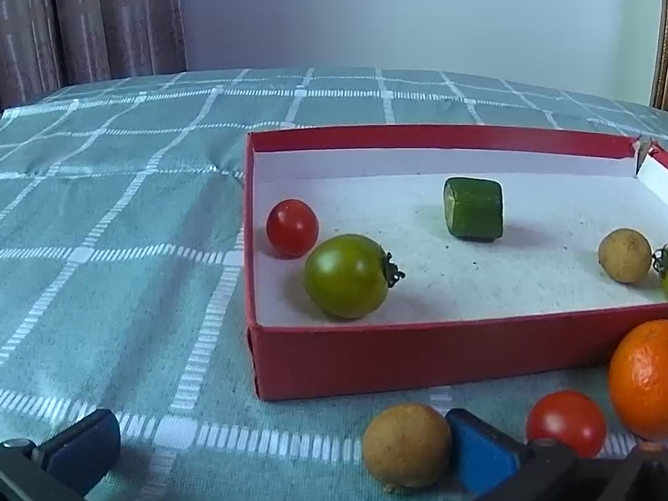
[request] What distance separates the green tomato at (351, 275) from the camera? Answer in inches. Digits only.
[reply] 7.3
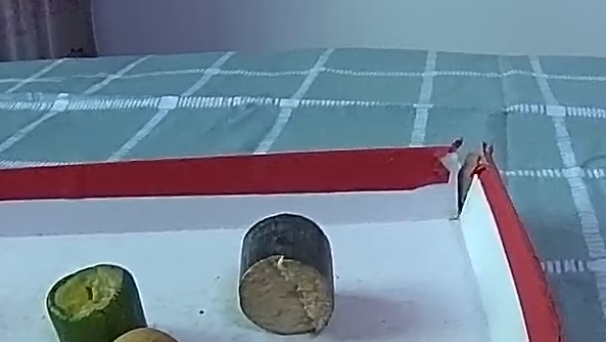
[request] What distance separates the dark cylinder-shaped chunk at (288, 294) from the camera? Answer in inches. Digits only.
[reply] 10.6
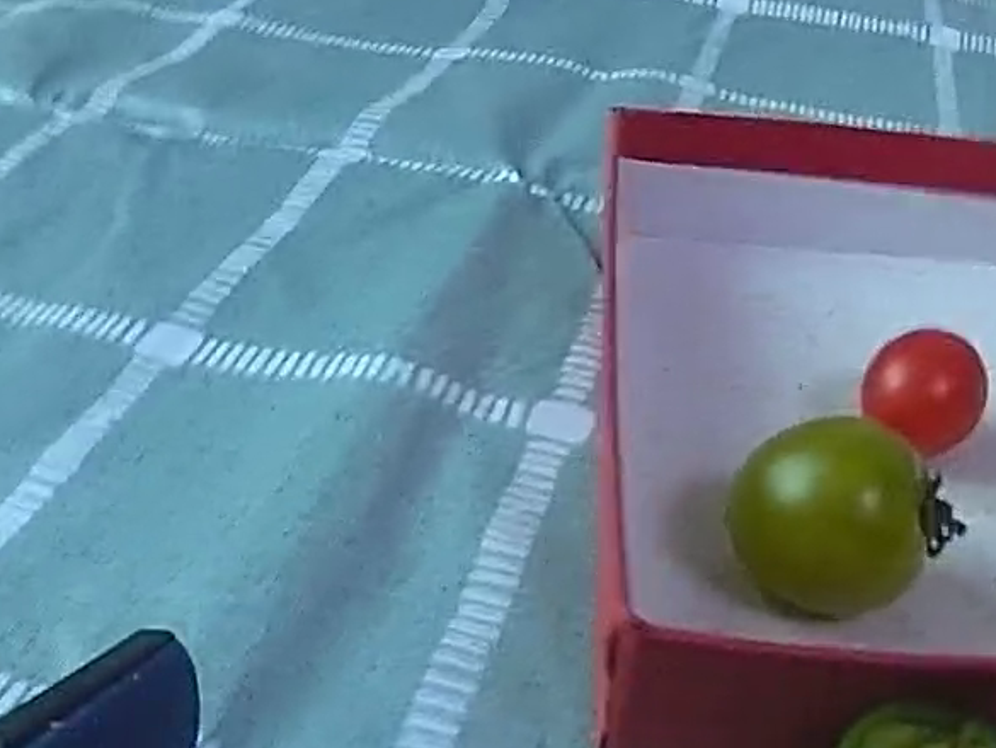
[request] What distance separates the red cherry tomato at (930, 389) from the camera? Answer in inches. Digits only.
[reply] 9.8
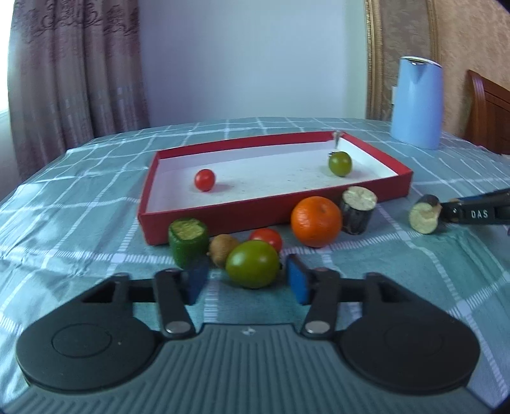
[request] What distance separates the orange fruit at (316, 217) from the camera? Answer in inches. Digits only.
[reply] 7.4
